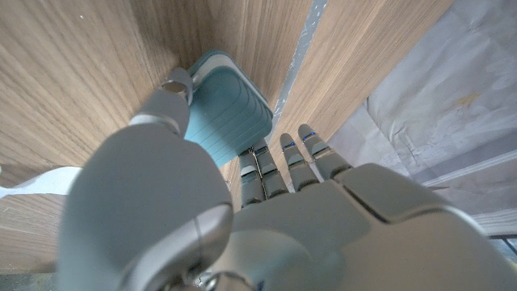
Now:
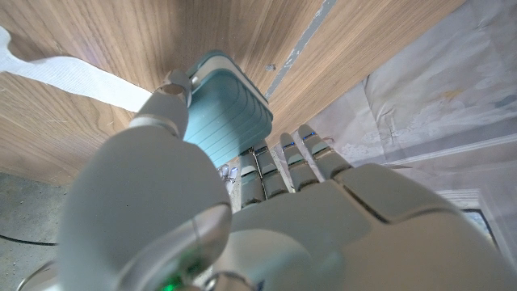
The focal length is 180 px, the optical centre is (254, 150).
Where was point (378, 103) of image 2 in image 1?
[386, 122]
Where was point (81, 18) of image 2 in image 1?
[62, 136]
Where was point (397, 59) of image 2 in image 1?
[393, 76]
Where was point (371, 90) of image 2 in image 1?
[376, 111]
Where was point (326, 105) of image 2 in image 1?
[332, 134]
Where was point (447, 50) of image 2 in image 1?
[444, 57]
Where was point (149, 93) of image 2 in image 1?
hidden
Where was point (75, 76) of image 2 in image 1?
[69, 180]
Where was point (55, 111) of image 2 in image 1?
[58, 213]
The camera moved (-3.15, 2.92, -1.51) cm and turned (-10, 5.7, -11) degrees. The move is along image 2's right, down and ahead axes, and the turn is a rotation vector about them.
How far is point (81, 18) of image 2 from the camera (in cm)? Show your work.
In image 1: (62, 136)
Lens distortion: small, but non-square pixels can throw off triangulation
Estimated depth ~ 14.6 cm
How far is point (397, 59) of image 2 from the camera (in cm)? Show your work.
In image 1: (393, 76)
Lens distortion: small, but non-square pixels can throw off triangulation
Estimated depth ~ 37.8 cm
